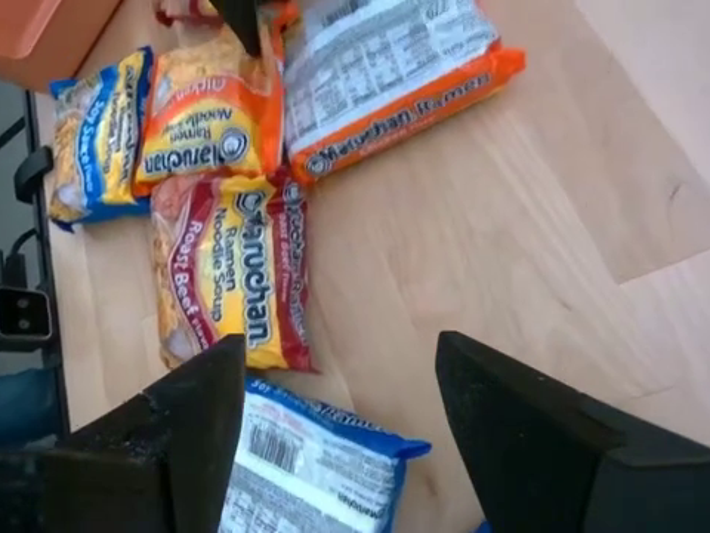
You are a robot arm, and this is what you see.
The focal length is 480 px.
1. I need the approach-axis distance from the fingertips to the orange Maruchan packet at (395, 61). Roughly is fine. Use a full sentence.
For the fingertips to be even with the orange Maruchan packet at (395, 61), the arm must advance 181 millimeters.
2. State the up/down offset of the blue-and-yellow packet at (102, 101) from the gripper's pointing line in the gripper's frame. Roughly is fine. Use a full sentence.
In the gripper's frame, the blue-and-yellow packet at (102, 101) sits relative to its pointing line, up or down, at 49 millimeters up.
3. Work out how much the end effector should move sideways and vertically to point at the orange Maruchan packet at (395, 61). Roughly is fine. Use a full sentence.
Relative to where the gripper currently aims, the orange Maruchan packet at (395, 61) lies 44 millimeters right and 71 millimeters up.
